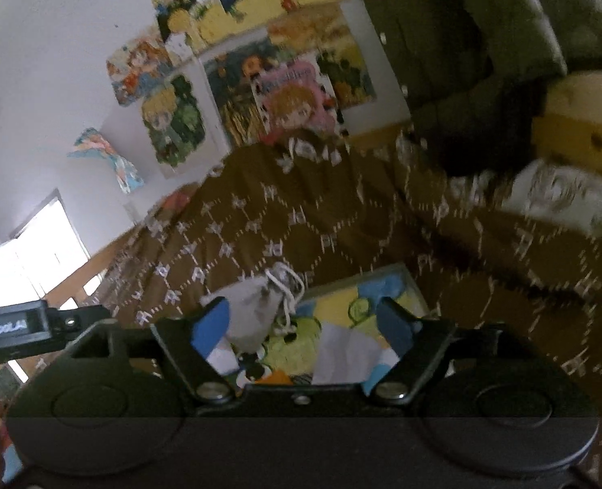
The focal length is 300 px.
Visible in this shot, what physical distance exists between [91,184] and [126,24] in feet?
2.40

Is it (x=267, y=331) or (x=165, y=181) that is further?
(x=165, y=181)

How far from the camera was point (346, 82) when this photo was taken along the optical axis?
33.28 inches

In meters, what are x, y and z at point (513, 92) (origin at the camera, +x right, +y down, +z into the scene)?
(0.306, -0.224, 0.318)

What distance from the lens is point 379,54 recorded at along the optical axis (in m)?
0.80

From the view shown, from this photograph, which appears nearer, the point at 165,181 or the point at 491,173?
the point at 491,173

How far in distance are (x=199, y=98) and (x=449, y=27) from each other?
82.7 cm

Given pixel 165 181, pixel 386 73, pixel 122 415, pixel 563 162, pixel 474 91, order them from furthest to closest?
pixel 165 181
pixel 386 73
pixel 474 91
pixel 563 162
pixel 122 415

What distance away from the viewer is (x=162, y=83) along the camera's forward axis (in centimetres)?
92.3

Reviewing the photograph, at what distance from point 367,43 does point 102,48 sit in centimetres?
112.0

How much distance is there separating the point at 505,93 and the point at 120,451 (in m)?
0.51

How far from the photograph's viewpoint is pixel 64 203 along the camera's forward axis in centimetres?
117.5

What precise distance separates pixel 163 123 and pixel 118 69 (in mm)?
375

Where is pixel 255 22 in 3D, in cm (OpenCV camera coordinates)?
(-16.4, -74.5, 81.0)

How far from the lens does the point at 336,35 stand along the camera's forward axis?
792 mm

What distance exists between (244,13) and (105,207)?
970 mm

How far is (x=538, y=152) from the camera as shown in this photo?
0.34 metres

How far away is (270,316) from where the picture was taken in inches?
16.21

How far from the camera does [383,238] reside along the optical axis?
418 millimetres

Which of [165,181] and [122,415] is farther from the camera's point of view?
[165,181]

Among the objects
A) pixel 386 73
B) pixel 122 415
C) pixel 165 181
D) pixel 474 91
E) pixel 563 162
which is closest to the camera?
pixel 122 415

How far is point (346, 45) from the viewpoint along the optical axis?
80.2 centimetres

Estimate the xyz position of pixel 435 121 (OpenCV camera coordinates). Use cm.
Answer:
(25.4, -23.7, 50.2)
